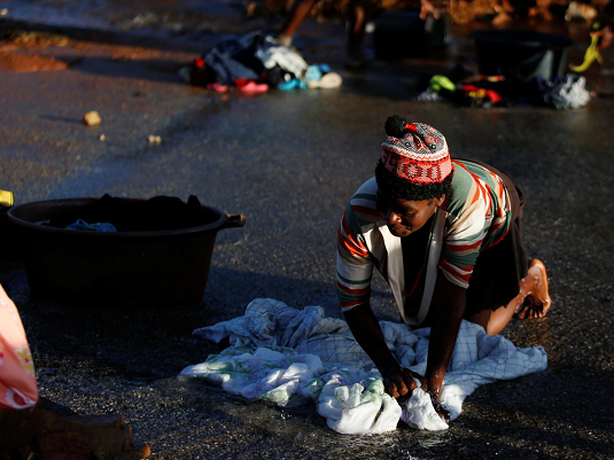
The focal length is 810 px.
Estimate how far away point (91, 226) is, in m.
3.45
